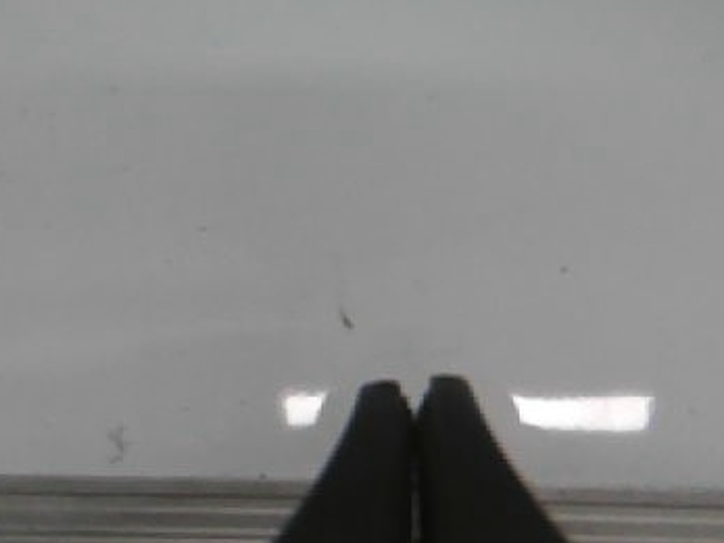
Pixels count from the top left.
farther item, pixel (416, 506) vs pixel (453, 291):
pixel (453, 291)
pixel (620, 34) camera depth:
168 millimetres
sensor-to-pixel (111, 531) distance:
169 millimetres
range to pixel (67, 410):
173 millimetres
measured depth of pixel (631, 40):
168 millimetres
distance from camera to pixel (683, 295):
170 millimetres
